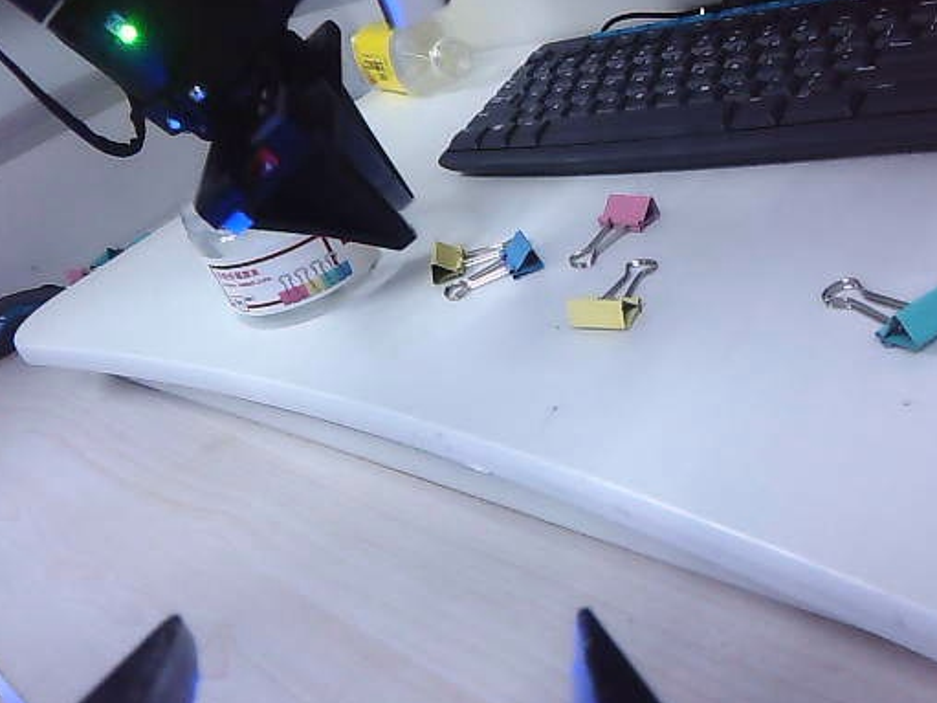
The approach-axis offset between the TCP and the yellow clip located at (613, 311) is 21 cm.
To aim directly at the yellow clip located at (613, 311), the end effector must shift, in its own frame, down.
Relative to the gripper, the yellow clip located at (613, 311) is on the right.
